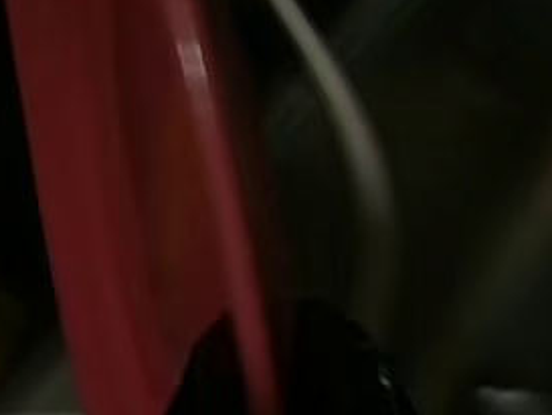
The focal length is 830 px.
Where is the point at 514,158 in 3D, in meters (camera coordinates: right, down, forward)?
(0.147, -0.030, 0.533)

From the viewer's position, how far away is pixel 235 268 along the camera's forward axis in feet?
0.27

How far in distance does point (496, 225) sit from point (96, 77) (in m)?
0.38

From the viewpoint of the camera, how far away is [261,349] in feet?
0.27

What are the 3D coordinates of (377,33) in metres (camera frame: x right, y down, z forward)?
(0.055, -0.096, 0.470)

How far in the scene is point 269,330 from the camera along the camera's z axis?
84 millimetres

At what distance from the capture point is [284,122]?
398mm

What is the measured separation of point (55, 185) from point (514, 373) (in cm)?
33.8

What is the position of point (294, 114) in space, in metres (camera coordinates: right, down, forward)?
(0.008, -0.044, 0.402)

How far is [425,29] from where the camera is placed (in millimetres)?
479

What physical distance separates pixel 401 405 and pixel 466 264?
430 millimetres

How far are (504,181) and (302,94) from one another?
0.589ft

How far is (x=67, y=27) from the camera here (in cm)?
17.7

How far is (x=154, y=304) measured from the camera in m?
0.21

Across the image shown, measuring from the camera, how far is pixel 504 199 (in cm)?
52.3

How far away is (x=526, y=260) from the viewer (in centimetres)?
50.8
